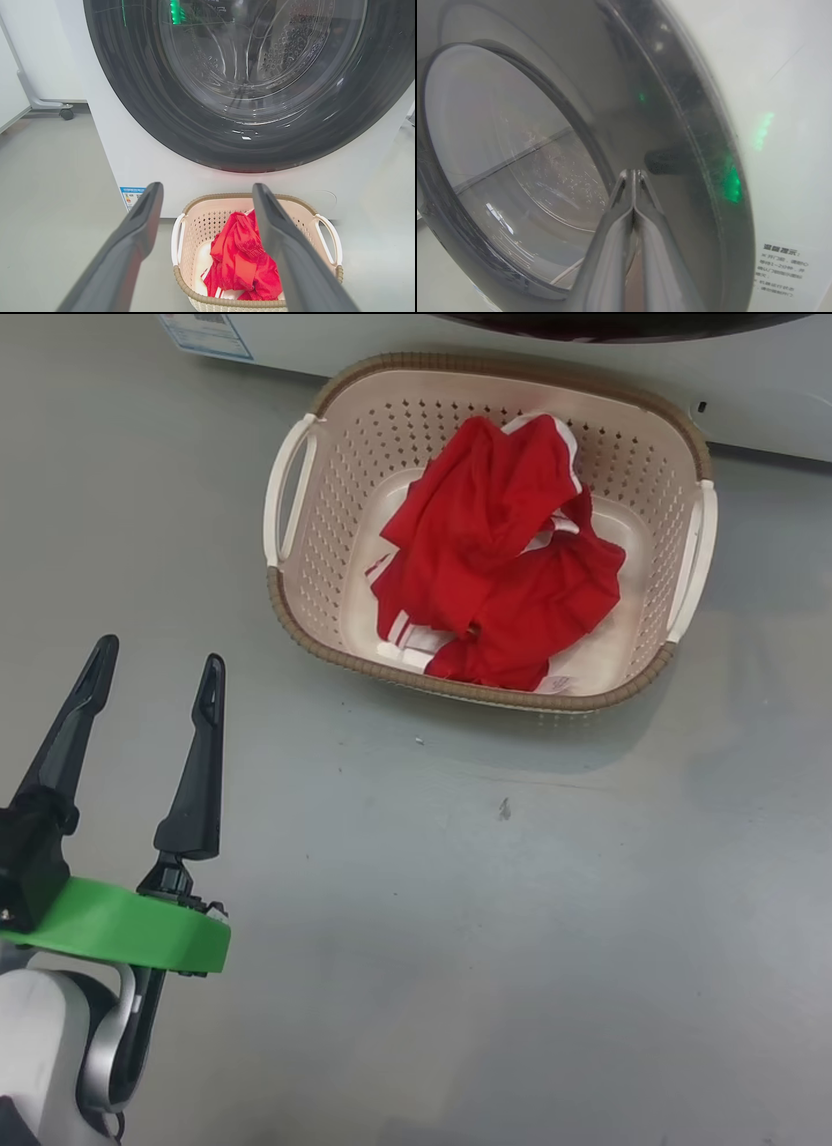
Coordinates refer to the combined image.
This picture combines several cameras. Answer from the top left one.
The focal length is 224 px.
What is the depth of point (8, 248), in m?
0.518
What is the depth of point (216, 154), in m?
0.397
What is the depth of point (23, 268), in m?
0.483
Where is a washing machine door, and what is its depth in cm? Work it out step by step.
Pixel: (157, 115)
Edges: (109, 82), (412, 82)
Apparent size = 412 - 109 = 303 px
Real size ≈ 44.1 cm
Depth = focal length * real size / apparent size = 224 * 44.1 / 303 = 32.6 cm
